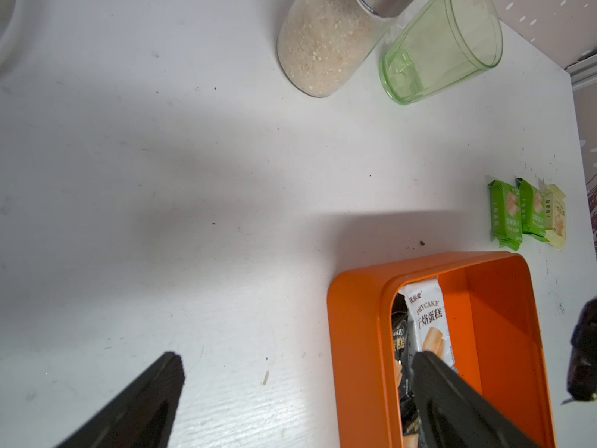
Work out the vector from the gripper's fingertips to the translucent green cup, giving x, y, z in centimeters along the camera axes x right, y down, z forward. (11.3, -17.4, 9.4)
